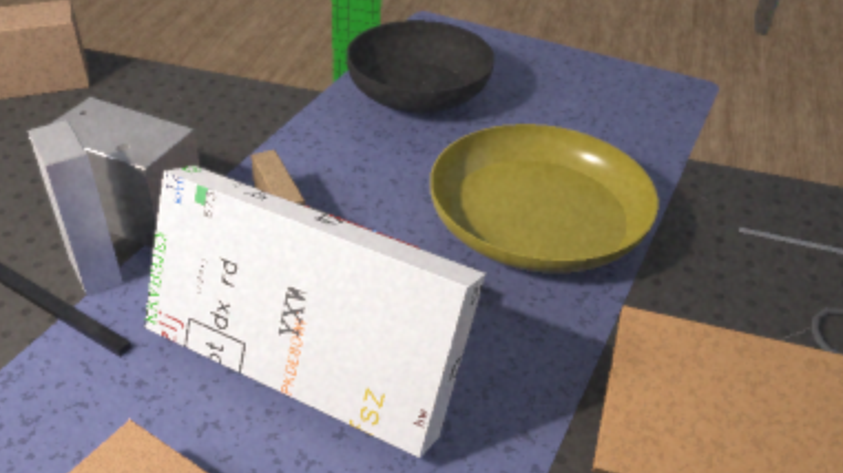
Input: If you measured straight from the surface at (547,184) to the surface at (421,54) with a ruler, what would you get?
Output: 0.169 metres
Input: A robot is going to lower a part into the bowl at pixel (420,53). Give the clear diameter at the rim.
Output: 0.099 metres
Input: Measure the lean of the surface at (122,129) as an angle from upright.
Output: 90 deg
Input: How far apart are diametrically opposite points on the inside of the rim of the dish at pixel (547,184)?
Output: 0.127 metres
